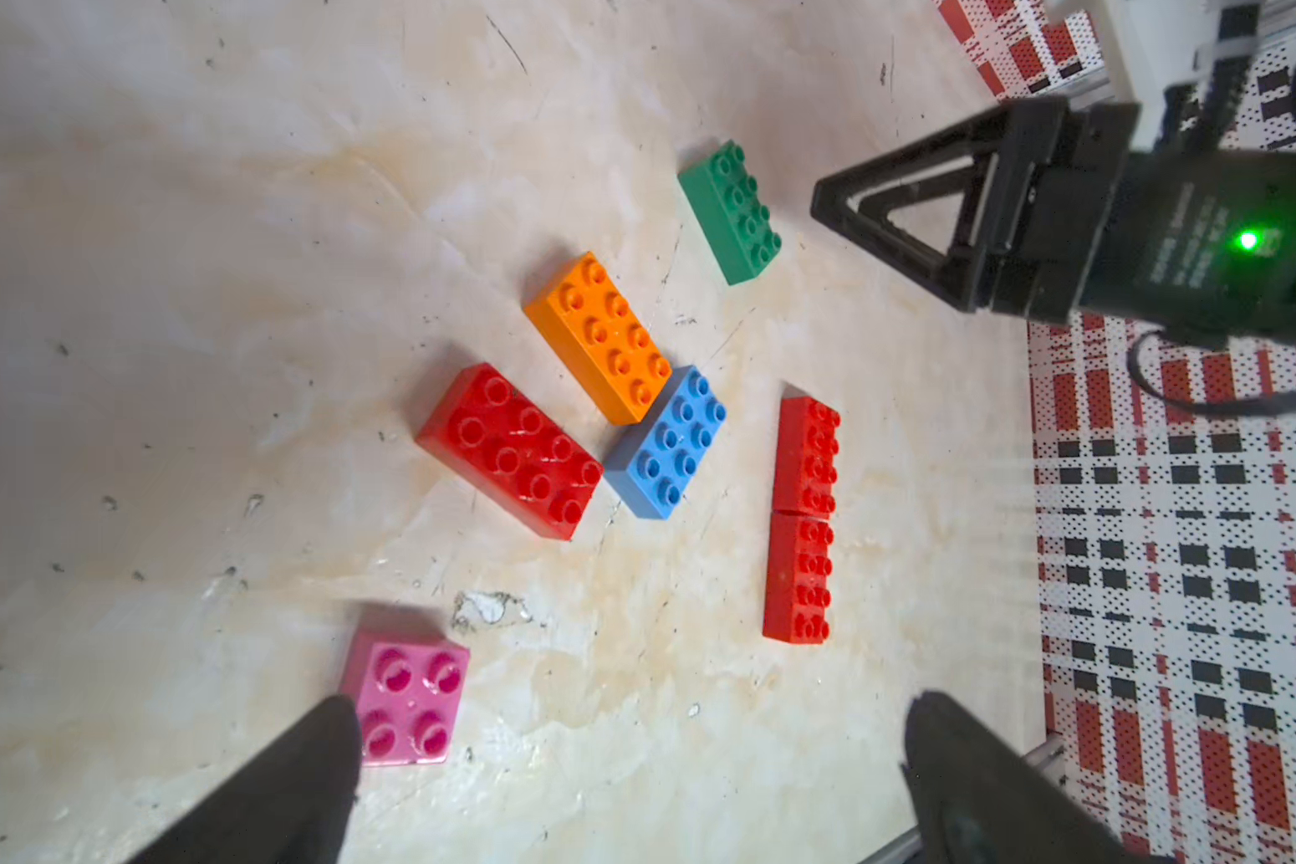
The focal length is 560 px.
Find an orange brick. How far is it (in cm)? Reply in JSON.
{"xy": [581, 316], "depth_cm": 22.5}
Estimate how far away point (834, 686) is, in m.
0.35
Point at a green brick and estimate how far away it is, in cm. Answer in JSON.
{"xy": [720, 191], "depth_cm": 29.3}
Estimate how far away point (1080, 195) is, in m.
0.18
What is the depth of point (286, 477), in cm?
17.1
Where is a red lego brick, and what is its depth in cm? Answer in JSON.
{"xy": [492, 435], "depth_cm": 19.5}
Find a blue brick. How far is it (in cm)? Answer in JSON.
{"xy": [653, 462], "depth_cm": 24.0}
